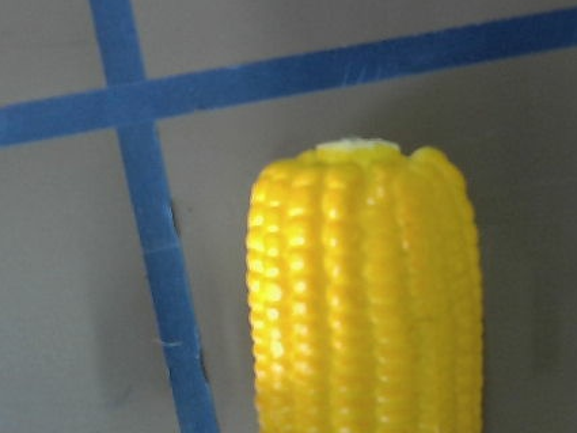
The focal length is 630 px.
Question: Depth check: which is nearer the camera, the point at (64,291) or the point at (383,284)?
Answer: point at (383,284)

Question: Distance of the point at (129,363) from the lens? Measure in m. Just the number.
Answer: 0.167

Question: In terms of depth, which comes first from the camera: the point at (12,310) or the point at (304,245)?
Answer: point at (304,245)

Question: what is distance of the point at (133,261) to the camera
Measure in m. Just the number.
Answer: 0.164

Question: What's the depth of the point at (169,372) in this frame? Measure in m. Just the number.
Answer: 0.167

